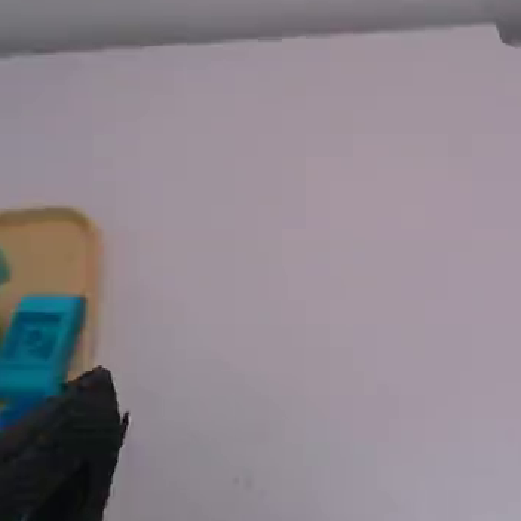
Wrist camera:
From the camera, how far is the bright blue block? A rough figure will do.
Roughly 13 in.
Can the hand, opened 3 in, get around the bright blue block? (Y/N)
Y.
